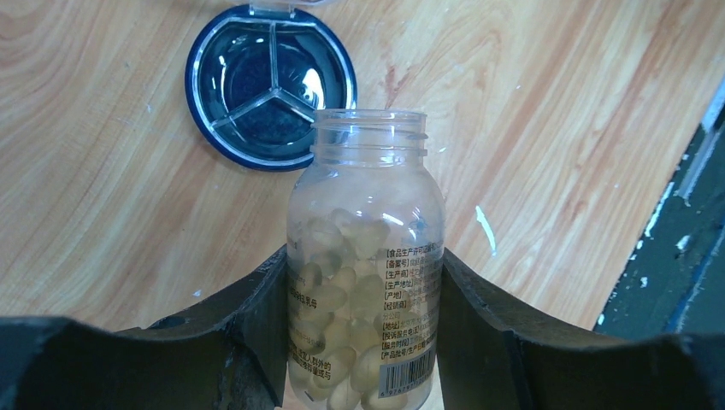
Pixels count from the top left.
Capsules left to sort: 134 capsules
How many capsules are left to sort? 134 capsules
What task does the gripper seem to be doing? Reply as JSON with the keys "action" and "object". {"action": "holding or moving", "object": "clear open jar of softgel capsules"}
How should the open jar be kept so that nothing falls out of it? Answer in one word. Upright
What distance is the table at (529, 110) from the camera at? 21.9 cm.
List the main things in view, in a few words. Jar of capsules, blue divided container, wooden surface, black gripper
